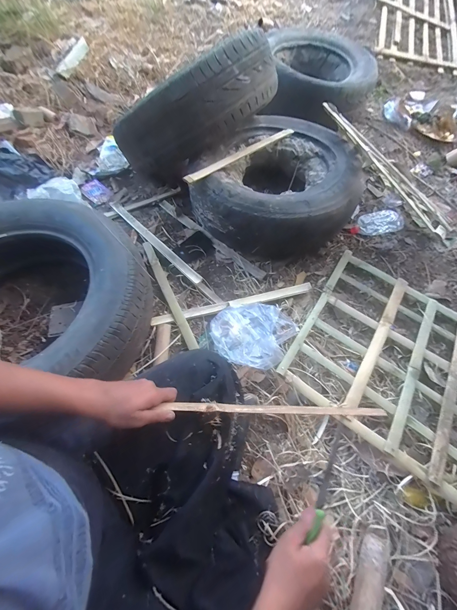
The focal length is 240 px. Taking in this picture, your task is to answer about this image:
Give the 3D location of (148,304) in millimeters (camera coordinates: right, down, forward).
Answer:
(-207, -2, 625)

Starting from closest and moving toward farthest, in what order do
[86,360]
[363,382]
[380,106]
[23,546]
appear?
[23,546] < [86,360] < [363,382] < [380,106]

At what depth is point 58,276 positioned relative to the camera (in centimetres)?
74.8

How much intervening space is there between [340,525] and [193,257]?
0.783 meters

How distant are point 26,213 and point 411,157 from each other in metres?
1.558

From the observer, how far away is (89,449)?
41.3 centimetres

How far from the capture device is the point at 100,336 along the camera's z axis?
0.491 m

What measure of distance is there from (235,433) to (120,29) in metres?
2.180

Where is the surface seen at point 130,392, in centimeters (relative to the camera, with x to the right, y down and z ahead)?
(-15.6, 13.9, 38.5)

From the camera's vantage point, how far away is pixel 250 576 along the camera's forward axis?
38.2cm

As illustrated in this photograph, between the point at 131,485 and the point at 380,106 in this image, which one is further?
the point at 380,106

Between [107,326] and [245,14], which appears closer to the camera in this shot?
[107,326]

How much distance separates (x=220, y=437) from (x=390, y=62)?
224.8 cm

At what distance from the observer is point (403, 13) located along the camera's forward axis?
1516 mm

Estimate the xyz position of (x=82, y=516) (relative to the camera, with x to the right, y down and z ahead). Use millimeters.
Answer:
(-187, 271, 310)

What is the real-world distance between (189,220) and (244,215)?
27.9 cm

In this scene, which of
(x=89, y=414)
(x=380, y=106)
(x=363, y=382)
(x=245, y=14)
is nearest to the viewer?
(x=89, y=414)

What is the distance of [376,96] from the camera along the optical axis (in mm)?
1384

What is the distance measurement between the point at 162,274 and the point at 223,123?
0.484m

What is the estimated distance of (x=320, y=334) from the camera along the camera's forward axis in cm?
70.0

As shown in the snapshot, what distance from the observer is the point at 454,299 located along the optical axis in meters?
0.805

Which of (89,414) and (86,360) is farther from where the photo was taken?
(86,360)

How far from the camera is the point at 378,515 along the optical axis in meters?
0.513
